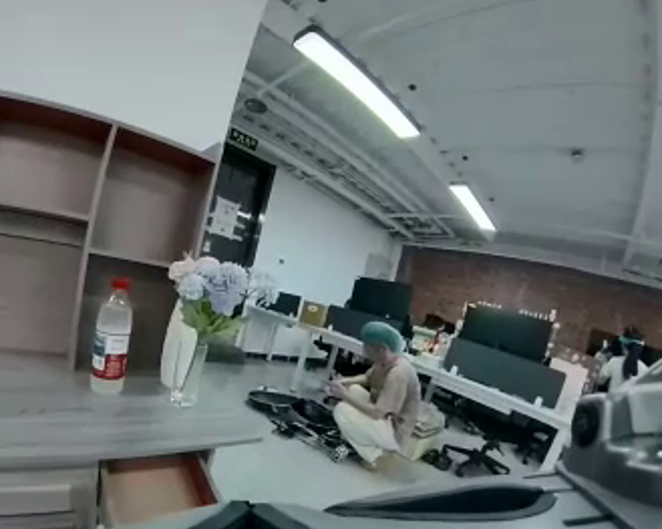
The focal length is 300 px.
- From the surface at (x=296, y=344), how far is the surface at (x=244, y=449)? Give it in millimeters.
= 2662
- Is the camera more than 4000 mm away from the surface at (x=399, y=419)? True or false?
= False.
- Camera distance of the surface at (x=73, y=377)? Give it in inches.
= 17.2
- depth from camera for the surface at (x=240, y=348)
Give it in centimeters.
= 352.9
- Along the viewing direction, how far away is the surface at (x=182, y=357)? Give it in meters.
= 0.509
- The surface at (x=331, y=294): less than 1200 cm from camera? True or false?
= True.
